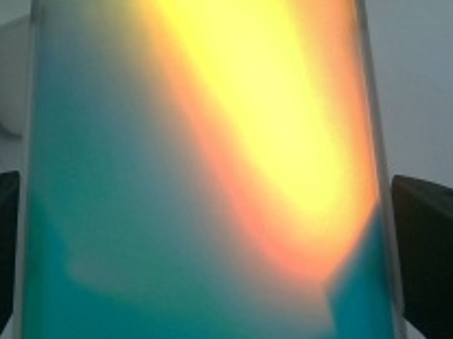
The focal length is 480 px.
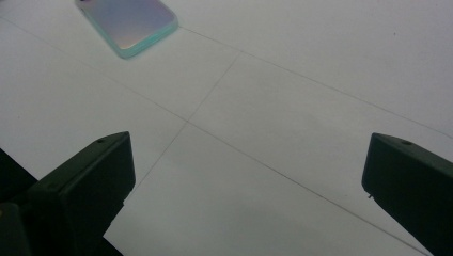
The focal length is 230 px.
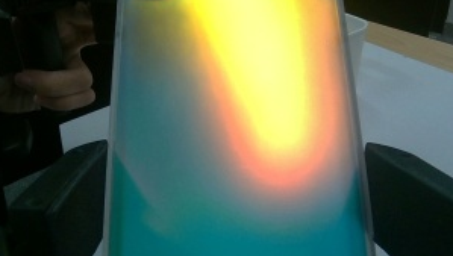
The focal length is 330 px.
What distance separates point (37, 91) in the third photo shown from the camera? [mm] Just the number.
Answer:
226
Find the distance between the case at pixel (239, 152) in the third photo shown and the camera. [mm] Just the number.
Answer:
80
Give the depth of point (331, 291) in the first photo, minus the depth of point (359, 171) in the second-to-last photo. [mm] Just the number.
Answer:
-97
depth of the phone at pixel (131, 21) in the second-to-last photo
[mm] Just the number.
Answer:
258
